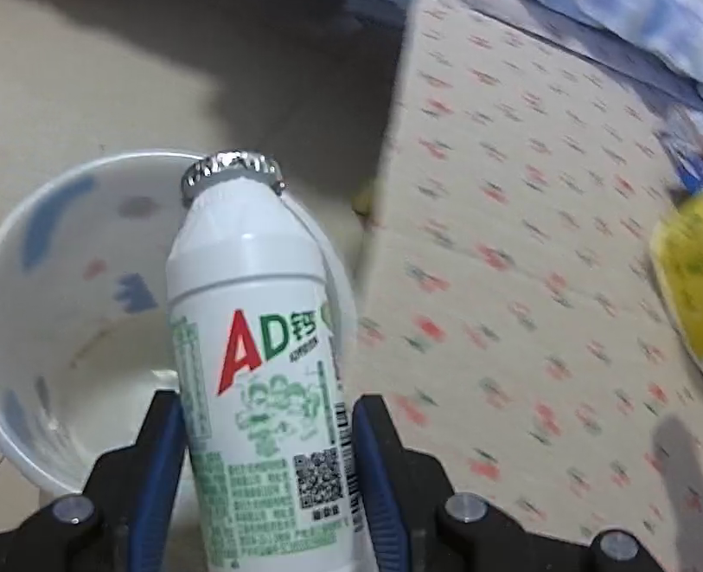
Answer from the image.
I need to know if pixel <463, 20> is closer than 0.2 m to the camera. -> no
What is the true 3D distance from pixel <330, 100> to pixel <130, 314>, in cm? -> The distance is about 49.5 cm.
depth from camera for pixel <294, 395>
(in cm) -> 9.9 cm from the camera.
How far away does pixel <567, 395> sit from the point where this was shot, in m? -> Around 0.253 m.
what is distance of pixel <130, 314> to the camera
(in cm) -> It's 38.6 cm away.
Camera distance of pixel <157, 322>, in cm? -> Close to 40.0 cm.
